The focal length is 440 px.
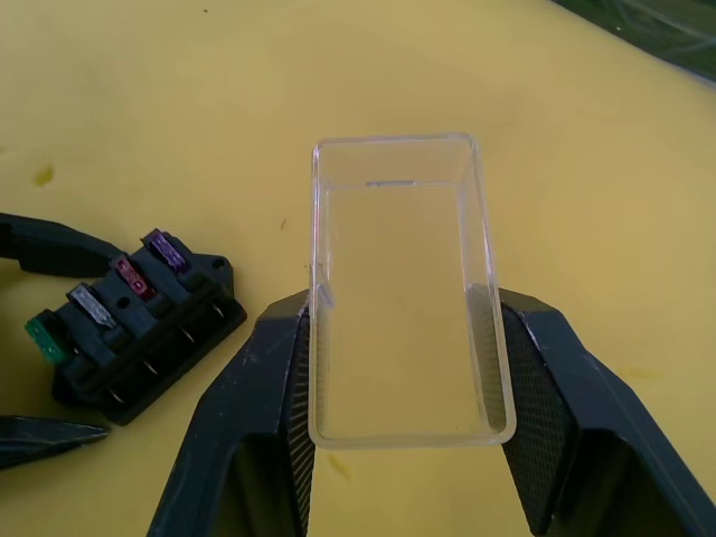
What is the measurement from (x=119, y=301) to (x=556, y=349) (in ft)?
0.50

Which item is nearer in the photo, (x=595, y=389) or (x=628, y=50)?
(x=595, y=389)

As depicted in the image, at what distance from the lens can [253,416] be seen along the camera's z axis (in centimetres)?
6.0

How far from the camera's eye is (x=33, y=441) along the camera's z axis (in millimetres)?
150

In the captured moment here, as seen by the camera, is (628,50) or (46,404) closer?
(46,404)

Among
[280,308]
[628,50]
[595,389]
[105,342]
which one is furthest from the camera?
[628,50]

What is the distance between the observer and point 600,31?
0.29 meters

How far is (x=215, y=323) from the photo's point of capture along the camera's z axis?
176 millimetres

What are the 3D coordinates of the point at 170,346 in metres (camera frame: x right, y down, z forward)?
(-0.072, 0.031, 0.168)

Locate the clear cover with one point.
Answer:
(397, 291)

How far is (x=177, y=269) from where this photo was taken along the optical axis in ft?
0.55

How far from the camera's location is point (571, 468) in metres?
0.06

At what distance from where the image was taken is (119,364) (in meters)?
0.16

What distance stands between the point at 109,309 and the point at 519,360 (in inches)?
5.80

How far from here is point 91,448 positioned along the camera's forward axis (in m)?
0.16

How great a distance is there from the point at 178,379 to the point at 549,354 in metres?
0.15

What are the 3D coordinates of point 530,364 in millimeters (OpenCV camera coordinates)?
(27, 16, 70)
